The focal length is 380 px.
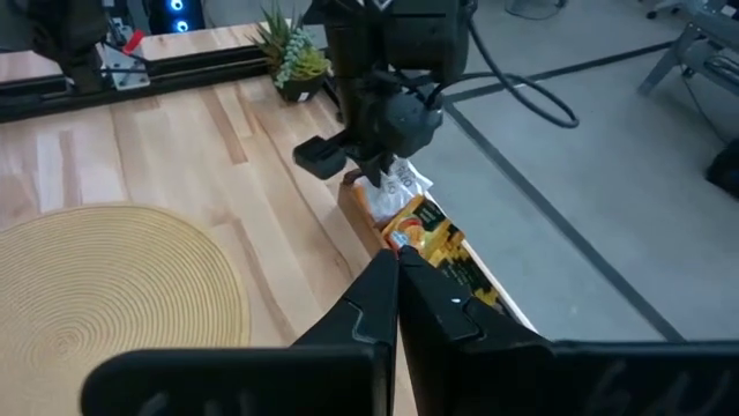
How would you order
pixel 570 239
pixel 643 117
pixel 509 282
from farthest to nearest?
1. pixel 643 117
2. pixel 570 239
3. pixel 509 282

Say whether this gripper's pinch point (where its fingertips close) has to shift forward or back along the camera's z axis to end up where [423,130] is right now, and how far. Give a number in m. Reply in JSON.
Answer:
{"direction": "forward", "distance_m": 0.257}

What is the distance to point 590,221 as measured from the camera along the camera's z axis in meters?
1.725

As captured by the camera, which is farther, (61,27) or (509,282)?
(509,282)

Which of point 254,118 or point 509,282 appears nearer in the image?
point 254,118

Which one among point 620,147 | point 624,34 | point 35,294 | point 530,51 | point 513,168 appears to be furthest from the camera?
point 624,34

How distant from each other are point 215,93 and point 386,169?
380mm

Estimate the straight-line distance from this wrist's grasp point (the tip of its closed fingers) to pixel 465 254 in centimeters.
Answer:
32.7

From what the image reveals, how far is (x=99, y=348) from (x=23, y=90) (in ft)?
1.472

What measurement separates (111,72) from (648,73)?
10.721 feet

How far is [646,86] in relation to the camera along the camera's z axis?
2475mm

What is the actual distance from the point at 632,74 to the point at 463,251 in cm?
298.0

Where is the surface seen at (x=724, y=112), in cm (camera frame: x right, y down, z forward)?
(231.1, -59.7, 241.1)

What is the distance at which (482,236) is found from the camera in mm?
1582

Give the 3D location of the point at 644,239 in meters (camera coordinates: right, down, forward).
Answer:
(1.266, 0.159, 1.699)

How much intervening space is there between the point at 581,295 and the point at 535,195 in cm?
50.7

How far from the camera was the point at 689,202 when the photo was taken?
6.201 ft

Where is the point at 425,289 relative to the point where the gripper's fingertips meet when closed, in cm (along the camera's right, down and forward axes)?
(0.2, -0.1, -3.0)

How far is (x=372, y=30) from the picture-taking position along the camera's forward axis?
33.5cm

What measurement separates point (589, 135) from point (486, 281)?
2.130 m

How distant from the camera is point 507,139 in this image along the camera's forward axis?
79.57 inches

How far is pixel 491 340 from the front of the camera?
59mm

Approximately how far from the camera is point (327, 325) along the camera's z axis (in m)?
0.065

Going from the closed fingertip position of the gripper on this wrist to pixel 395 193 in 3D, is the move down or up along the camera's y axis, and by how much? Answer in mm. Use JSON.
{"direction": "up", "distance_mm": 33}

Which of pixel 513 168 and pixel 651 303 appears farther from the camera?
pixel 513 168

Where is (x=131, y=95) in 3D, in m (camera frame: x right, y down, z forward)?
(-0.390, -0.180, 0.613)

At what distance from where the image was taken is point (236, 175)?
1.803 ft
